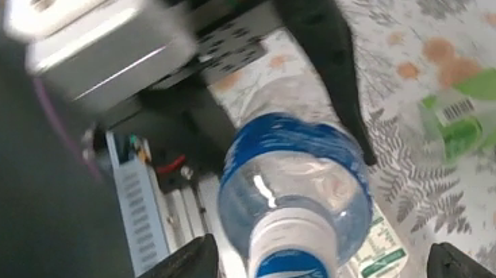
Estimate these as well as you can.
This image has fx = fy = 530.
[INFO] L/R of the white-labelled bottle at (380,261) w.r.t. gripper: right
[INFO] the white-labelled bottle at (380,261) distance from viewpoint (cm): 42.3
